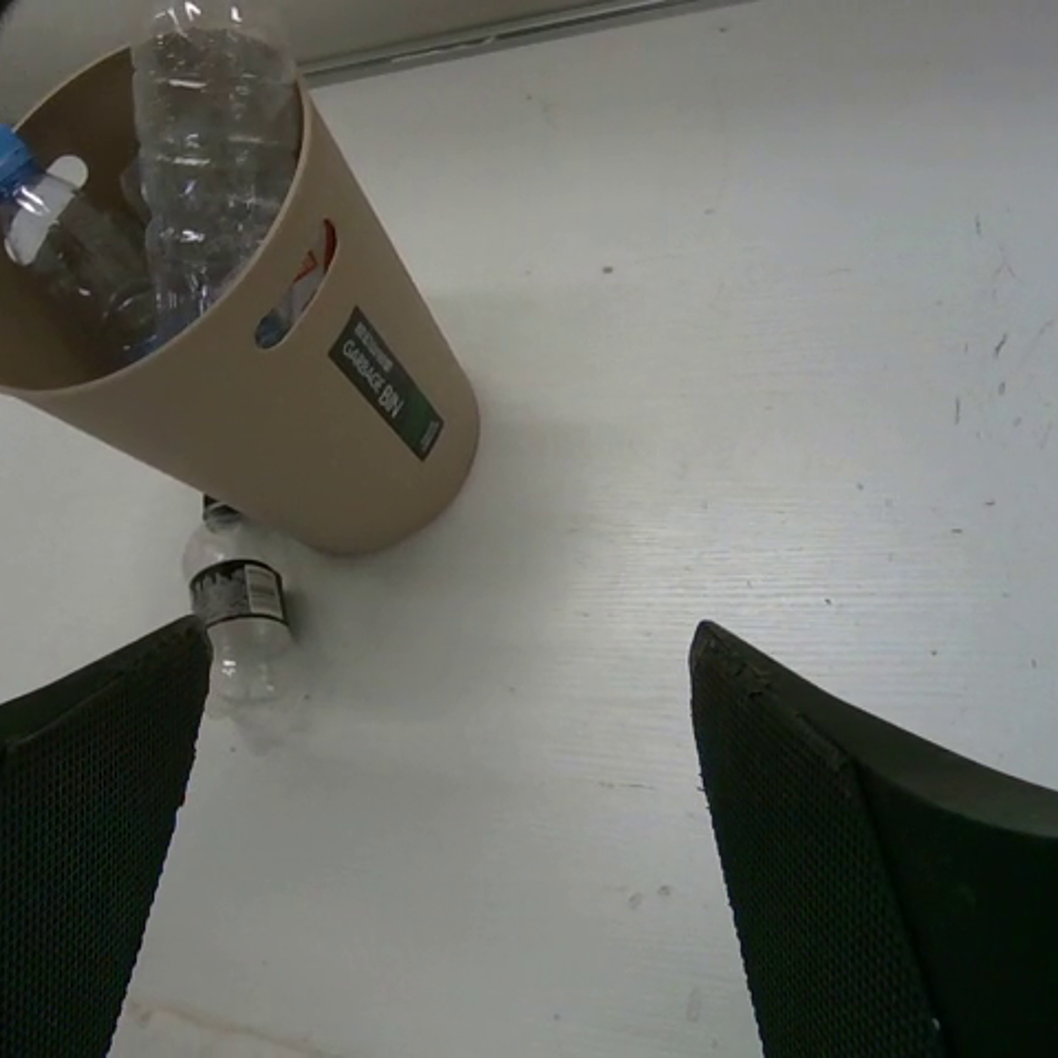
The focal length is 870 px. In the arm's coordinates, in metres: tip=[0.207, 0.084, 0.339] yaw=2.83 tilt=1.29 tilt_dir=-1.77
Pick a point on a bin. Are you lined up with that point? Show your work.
Bin: pixel (338, 430)
Spot straight below the gripper: (693, 804)
Gap right in the picture ≈ -0.141 m
Gap up in the picture ≈ 0.167 m
Picture right, in the arm's axes = (cos(yaw), sin(yaw)) = (cos(2.83), sin(2.83)) = (-0.952, 0.307)
Picture up, in the arm's axes = (-sin(yaw), cos(yaw)) = (-0.307, -0.952)
Move = gap right × picture right + gap up × picture up = -0.141 × (-0.952, 0.307) + 0.167 × (-0.307, -0.952) = (0.083, -0.202) m
New position = tip + move = (0.207, 0.084) + (0.083, -0.202) = (0.290, -0.118) m
Distance to move = √(0.083² + (-0.202)²) = 0.218 m
Lined up (within 0.02 m)? 0.218 ≥ 0.02, so no
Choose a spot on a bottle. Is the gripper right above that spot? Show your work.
Bottle: pixel (82, 247)
Spot straight below the gripper: (693, 804)
Gap right in the picture ≈ -0.250 m
Gap up in the picture ≈ 0.250 m
Picture right, in the arm's axes = (cos(yaw), sin(yaw)) = (cos(2.83), sin(2.83)) = (-0.952, 0.307)
Picture up, in the arm's axes = (-sin(yaw), cos(yaw)) = (-0.307, -0.952)
Move = gap right × picture right + gap up × picture up = -0.250 × (-0.952, 0.307) + 0.250 × (-0.307, -0.952) = (0.161, -0.315) m
New position = tip + move = (0.207, 0.084) + (0.161, -0.315) = (0.368, -0.231) m
Distance to move = √(0.161² + (-0.315)²) = 0.354 m
Lined up (within 0.02 m)? 0.354 ≥ 0.02, so no
